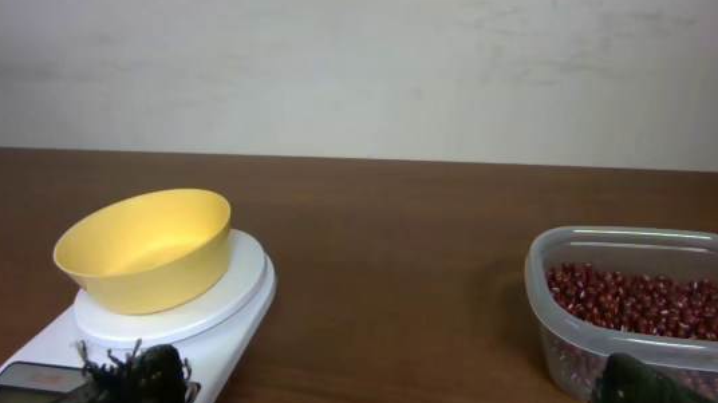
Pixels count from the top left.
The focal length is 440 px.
Say whether the white scale at <206, 327> is less than 10 centimeters from the pincer tips. (Y/N) N.
Are the gripper fingertips closer than 60 centimeters to the pale-yellow bowl at <141, 253>? (Y/N) Y.
